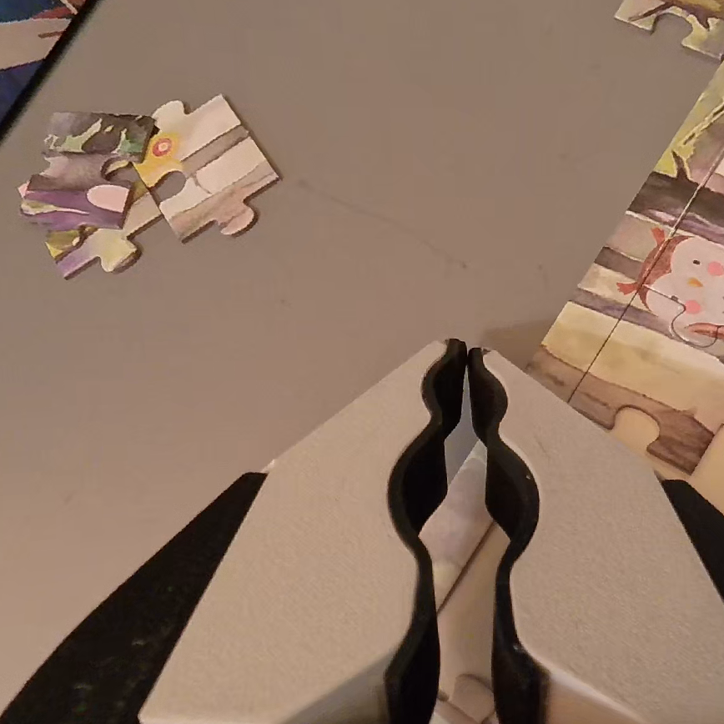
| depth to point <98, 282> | 7.8 inches |
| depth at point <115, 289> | 7.7 inches |
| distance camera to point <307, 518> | 3.6 inches |
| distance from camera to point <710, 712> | 2.3 inches |
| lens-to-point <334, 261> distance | 7.0 inches |
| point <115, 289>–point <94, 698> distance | 5.5 inches |
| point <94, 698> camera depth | 2.7 inches |
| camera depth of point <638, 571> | 2.9 inches |
